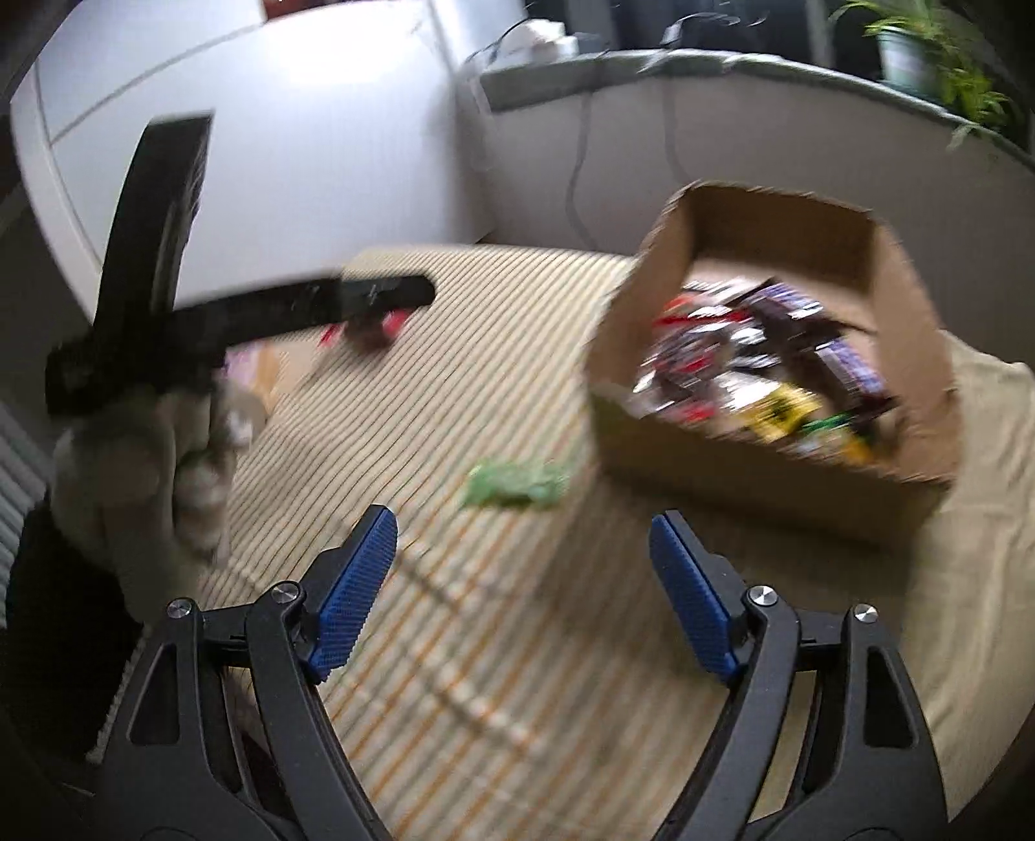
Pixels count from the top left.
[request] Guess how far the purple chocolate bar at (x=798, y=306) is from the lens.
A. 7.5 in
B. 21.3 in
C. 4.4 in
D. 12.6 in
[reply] A. 7.5 in
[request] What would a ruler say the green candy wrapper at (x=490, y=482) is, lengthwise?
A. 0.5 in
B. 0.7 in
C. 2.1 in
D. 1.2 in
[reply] C. 2.1 in
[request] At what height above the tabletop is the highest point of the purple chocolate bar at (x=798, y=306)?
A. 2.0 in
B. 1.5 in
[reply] B. 1.5 in
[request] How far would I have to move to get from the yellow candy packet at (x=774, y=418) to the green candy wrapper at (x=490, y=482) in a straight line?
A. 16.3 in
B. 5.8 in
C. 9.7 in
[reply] B. 5.8 in
